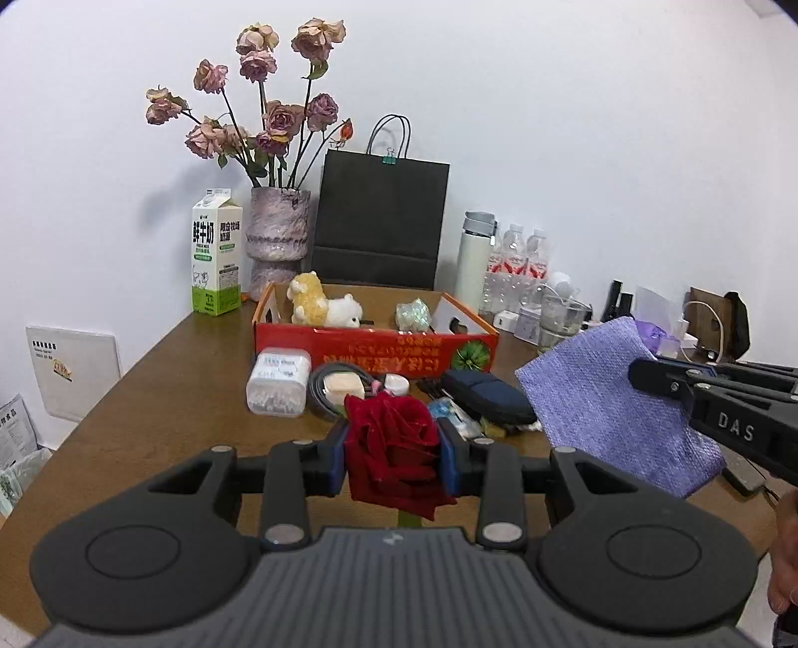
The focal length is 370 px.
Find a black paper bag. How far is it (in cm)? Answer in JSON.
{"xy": [382, 220], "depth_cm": 71.1}
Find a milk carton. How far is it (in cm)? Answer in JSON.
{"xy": [217, 252], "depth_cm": 59.2}
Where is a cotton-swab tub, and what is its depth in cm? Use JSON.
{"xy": [277, 382], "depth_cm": 36.8}
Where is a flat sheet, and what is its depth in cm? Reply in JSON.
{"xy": [614, 404], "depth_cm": 21.4}
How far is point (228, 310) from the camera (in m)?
0.66
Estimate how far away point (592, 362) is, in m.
0.23
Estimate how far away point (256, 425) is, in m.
0.35
